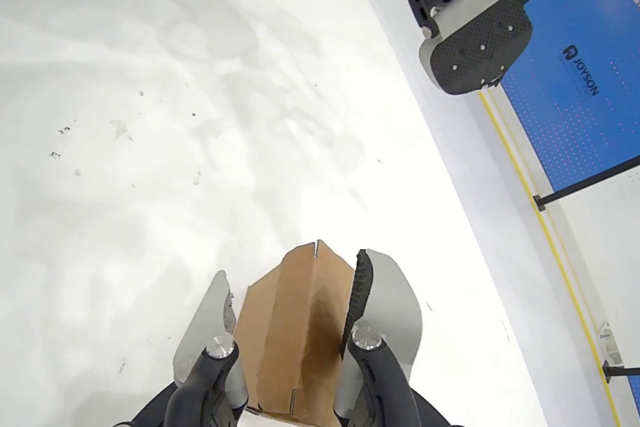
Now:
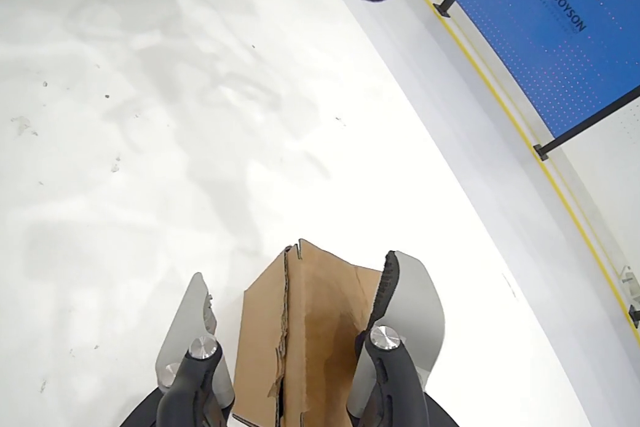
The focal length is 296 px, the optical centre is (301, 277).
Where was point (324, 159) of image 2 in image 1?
[365, 195]
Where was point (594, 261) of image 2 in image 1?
[576, 313]
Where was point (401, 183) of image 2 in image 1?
[425, 225]
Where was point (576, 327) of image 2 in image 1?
[552, 374]
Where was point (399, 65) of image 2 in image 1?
[420, 100]
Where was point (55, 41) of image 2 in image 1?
[151, 54]
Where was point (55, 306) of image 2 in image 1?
[137, 298]
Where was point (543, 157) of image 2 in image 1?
[541, 208]
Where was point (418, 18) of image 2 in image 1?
hidden
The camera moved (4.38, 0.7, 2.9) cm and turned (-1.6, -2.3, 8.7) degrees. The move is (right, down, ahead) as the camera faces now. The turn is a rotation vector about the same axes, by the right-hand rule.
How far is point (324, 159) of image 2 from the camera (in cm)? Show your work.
Same point in image 1: (365, 195)
Lens distortion: small
With the camera's turn undone = (365, 195) rotated by (1.6, 2.3, -8.7) degrees = (364, 175)
Disparity in x = 364 - 324 = 40 px
Pixels from centre = 364 - 301 = 63 px
Depth = (focal length * move right - pixels from centre * move ahead) / disparity = (296 * 4.38 - 63 * 2.9) / 40 = (1296.48 - 182.7) / 40 = 1113.78 / 40 = 27.8 cm
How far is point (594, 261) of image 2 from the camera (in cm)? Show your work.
Same point in image 1: (576, 313)
Lens distortion: too large to triangulate
Estimated depth ≈ 188.4 cm
